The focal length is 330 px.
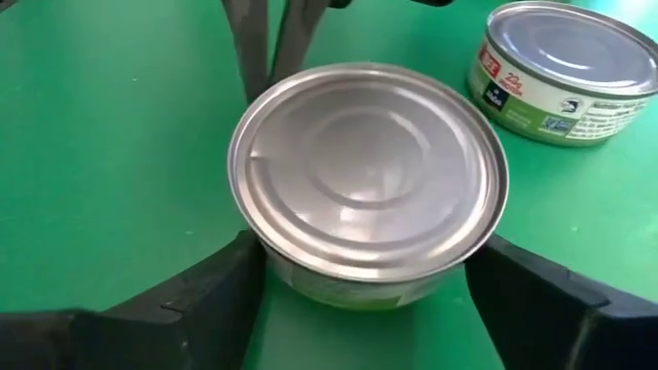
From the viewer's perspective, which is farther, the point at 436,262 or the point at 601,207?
the point at 601,207

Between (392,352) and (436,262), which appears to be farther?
(392,352)

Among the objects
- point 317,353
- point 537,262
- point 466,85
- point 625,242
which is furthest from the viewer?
point 466,85

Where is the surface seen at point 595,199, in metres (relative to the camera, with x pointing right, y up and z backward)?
(0.120, -0.006, -0.150)

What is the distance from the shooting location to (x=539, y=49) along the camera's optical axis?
0.16 metres

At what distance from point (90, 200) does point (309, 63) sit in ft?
0.44

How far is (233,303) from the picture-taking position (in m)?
0.08

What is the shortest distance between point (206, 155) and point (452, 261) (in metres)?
0.12

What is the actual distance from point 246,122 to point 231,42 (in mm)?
141

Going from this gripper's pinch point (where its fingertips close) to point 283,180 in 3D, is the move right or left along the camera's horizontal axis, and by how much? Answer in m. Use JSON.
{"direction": "left", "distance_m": 0.024}

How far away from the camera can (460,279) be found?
0.404 feet

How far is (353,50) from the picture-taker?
211mm

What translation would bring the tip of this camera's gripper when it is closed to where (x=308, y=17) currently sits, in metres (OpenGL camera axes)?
(-0.019, 0.077, -0.007)

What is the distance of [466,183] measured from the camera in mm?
91

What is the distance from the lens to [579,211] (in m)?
0.15

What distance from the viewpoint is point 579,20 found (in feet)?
0.59

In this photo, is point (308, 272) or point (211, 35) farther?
point (211, 35)

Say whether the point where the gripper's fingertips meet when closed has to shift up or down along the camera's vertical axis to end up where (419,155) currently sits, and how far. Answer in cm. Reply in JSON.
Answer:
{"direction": "up", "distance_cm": 2.7}

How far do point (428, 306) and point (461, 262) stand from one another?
4.1cm

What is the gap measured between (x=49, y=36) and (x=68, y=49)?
0.02 m

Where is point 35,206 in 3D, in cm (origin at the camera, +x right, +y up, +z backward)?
(-12.0, -0.8, -13.4)

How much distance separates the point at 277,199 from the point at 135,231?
0.08 meters

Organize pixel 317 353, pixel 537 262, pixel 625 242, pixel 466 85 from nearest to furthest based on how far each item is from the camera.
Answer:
pixel 537 262, pixel 317 353, pixel 625 242, pixel 466 85

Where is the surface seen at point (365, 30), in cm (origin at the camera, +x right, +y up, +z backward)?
(2.3, 10.7, -22.7)

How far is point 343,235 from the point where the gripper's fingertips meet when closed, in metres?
0.03

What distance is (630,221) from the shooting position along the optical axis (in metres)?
0.14

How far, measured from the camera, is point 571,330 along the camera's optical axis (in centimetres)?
6.2
